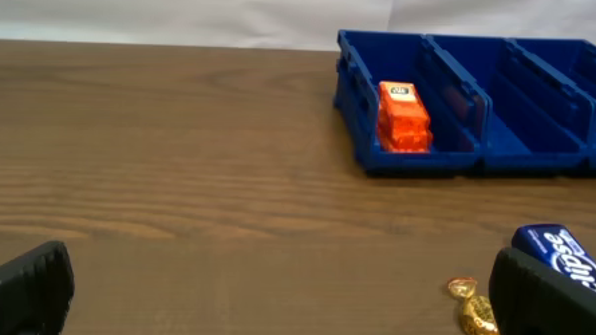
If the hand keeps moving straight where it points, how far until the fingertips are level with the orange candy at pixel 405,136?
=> For the fingertips to be even with the orange candy at pixel 405,136, the arm must advance 29.0 cm.
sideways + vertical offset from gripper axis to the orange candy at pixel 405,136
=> Aligning the claw with the orange candy at pixel 405,136 in the gripper's own frame takes 10.6 cm right and 12.7 cm down.
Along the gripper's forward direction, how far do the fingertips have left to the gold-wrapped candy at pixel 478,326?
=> Moving straight along its axis, the tool tip reaches the level of the gold-wrapped candy at pixel 478,326 after 11.6 cm.
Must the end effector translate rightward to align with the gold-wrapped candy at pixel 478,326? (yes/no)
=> Yes.
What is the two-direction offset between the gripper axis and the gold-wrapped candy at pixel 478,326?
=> Aligning the claw with the gold-wrapped candy at pixel 478,326 in the tool frame takes 12.1 cm right and 16.3 cm down.
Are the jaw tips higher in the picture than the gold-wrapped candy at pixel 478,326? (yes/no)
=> Yes.
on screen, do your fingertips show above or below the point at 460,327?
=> The fingertips appear above the point at 460,327 in the frame.
